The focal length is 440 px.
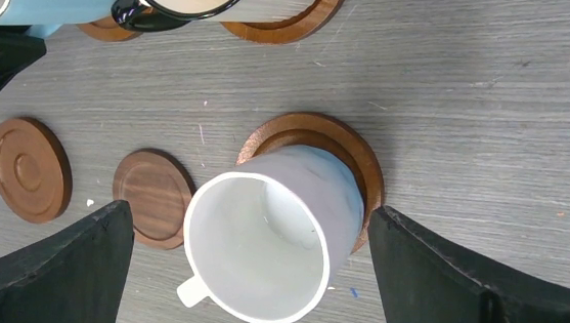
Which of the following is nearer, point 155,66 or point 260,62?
point 260,62

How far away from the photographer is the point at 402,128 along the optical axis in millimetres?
286

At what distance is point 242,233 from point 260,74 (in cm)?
11.2

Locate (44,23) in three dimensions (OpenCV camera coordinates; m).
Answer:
(-0.154, -0.088, 0.272)

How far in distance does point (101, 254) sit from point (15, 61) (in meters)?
0.245

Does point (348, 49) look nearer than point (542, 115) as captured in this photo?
No

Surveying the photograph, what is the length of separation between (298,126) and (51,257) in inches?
8.93

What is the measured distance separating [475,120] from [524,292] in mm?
211

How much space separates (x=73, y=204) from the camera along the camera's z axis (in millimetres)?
427

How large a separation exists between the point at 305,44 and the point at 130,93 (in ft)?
0.528

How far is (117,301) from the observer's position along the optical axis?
131mm

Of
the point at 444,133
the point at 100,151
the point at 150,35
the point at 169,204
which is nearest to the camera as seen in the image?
the point at 444,133

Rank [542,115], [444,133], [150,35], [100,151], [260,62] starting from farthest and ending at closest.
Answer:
[100,151], [150,35], [260,62], [444,133], [542,115]

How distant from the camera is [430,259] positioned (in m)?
0.100

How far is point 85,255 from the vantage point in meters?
0.106

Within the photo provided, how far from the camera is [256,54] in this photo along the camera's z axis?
1.028 ft

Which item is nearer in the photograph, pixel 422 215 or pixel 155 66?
pixel 422 215

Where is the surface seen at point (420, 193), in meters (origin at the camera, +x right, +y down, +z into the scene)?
(0.087, 0.021, 0.292)

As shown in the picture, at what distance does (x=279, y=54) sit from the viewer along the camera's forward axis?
30.7cm

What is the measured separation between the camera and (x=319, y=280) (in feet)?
0.799

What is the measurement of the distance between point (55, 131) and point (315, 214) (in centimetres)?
31.1

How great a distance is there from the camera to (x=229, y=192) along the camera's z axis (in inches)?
10.31

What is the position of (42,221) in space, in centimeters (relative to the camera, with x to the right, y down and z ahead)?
(-24.9, 6.2, 43.9)
